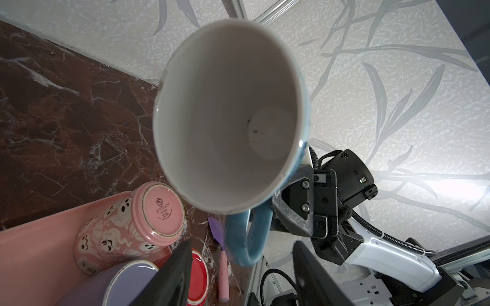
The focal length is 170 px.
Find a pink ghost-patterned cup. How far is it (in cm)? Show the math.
Pixel: (140, 225)
Opposite edges: (112, 205), (145, 257)
Apparent size = √((145 - 112)² + (257 - 205)²) = 62 px
Real size ≈ 7.7 cm
Depth = focal length × real size / apparent size = 170 × 7.7 / 62 = 21.1 cm
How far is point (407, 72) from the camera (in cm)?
59.5
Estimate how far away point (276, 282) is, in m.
0.67
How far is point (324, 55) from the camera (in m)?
0.65
